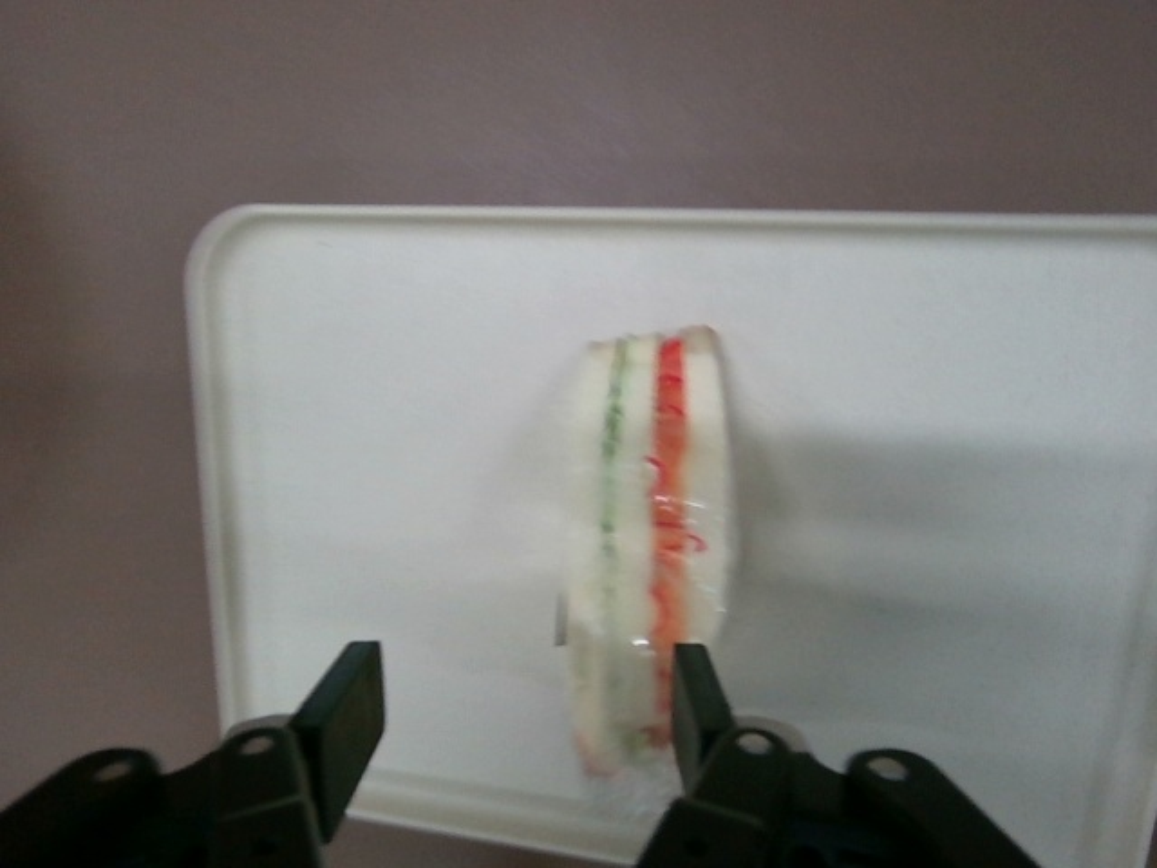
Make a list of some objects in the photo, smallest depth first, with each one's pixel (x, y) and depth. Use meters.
- wrapped sandwich: [651, 556], 0.216 m
- white plastic tray: [946, 427], 0.252 m

